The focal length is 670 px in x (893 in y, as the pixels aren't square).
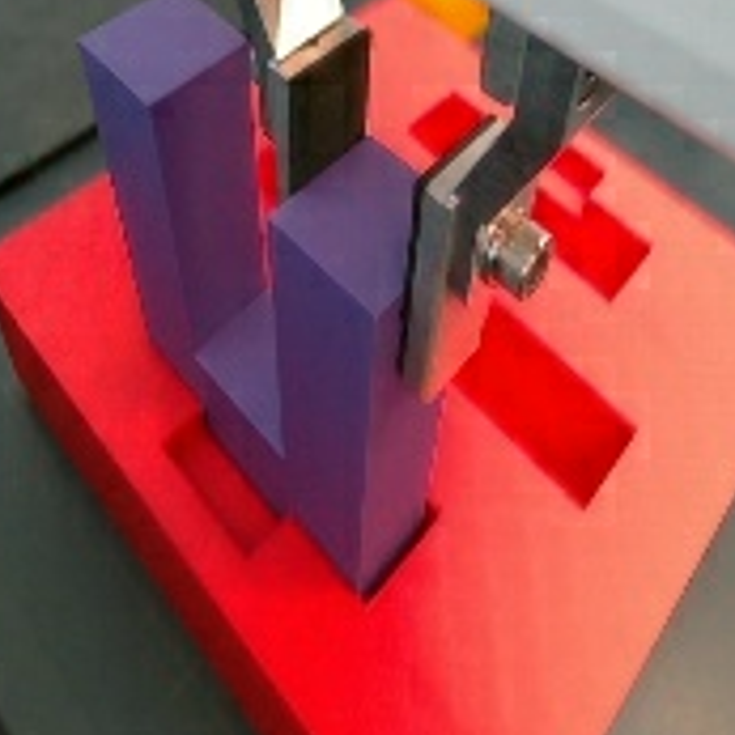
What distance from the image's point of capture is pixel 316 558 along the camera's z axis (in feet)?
0.625

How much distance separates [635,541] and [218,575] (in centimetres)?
12.6

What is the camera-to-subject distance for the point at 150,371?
21.7 centimetres

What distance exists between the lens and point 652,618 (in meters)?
0.192

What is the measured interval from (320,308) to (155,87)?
0.061 meters

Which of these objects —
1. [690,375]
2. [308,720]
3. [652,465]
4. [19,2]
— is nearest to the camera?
[308,720]

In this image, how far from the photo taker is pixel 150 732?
0.685 ft

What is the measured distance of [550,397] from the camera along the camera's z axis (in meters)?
0.250

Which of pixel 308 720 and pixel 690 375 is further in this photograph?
pixel 690 375

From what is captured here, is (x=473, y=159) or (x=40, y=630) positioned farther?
(x=40, y=630)

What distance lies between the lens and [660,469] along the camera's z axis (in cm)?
21.9

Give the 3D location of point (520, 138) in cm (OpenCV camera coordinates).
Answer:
(2.5, -2.8, 11.1)

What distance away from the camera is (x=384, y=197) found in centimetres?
14.4

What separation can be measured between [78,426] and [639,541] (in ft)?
0.601

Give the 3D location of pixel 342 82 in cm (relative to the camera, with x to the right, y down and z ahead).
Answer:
(-0.5, -4.4, 14.1)

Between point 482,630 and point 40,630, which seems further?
point 40,630

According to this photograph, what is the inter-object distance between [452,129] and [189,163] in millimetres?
179

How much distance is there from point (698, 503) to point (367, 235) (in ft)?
0.463

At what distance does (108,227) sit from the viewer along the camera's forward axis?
24.9 cm

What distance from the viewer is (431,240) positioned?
11.6 cm

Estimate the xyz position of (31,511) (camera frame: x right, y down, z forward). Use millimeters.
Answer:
(-128, 41, 244)

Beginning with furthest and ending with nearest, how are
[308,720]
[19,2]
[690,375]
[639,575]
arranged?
[19,2], [690,375], [639,575], [308,720]

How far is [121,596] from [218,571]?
0.068 meters
